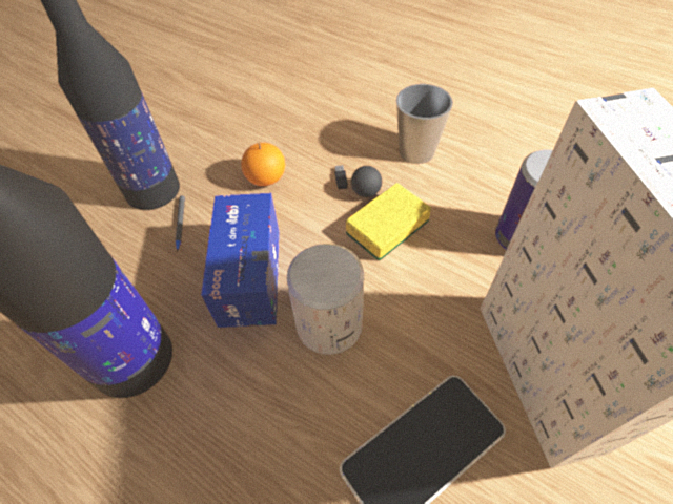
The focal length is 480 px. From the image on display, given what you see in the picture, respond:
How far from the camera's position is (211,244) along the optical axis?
1.689 feet

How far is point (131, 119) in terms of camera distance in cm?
53.8

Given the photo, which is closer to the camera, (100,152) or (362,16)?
(100,152)

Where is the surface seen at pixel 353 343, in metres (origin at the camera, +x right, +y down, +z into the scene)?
(0.019, 0.100, 0.518)

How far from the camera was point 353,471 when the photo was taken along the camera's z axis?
0.441 metres

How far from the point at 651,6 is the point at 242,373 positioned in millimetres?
1014

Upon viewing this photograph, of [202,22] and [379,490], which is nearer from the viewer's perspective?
[379,490]

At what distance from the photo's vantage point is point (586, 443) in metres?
0.377

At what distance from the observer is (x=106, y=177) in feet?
2.240

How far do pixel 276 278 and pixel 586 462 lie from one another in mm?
366

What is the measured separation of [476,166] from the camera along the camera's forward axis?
2.223 feet

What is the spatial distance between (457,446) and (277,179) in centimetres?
39.6

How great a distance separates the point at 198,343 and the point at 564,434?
1.227ft

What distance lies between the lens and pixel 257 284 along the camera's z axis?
19.05 inches

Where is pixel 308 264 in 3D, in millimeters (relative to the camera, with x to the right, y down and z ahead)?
(-27, 12, 454)

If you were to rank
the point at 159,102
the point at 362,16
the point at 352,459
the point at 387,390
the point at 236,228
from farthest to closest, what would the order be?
the point at 362,16 → the point at 159,102 → the point at 236,228 → the point at 387,390 → the point at 352,459

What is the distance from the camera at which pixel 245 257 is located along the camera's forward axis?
503 millimetres

